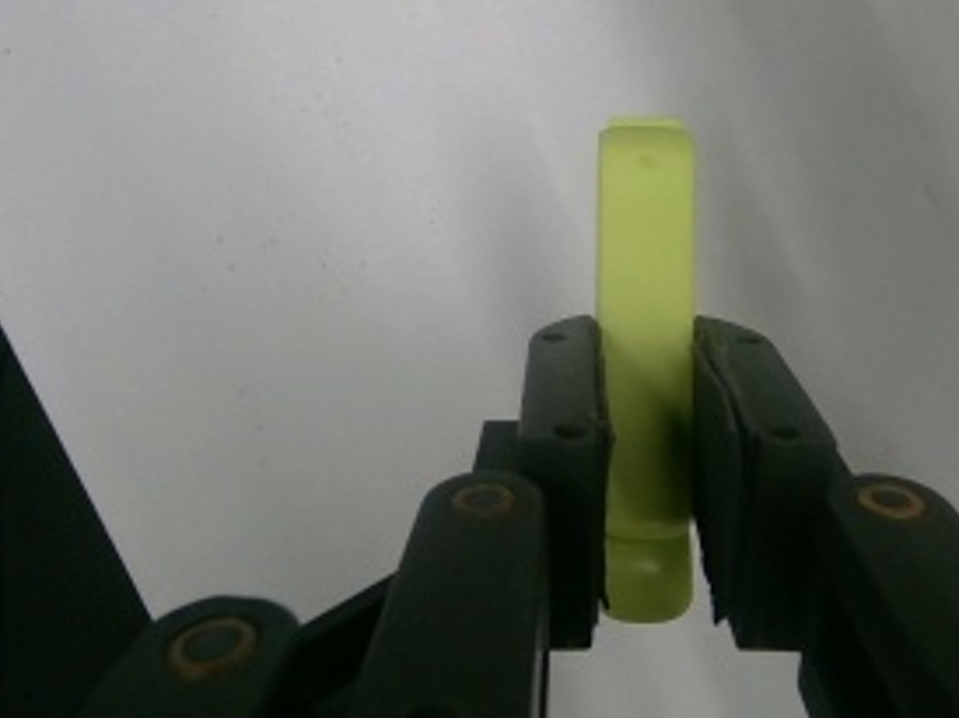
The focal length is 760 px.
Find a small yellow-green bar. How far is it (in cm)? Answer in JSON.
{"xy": [642, 288], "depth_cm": 8.9}
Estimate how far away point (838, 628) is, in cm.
6.8
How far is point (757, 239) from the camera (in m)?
0.149
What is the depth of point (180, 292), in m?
0.157
